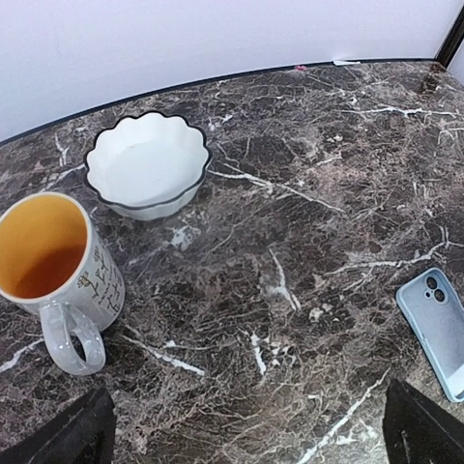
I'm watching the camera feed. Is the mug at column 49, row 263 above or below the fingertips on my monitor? above
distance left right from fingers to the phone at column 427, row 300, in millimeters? right: 208 millimeters
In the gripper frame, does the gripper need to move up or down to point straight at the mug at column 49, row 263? down
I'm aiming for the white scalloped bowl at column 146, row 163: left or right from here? left
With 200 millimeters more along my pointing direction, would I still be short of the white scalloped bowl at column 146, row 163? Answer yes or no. yes
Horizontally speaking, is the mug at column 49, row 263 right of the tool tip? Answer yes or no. no
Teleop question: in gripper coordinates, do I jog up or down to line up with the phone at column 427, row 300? down
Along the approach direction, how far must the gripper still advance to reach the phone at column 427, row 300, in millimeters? 214 millimeters
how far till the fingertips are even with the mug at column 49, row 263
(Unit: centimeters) 16.4 centimeters
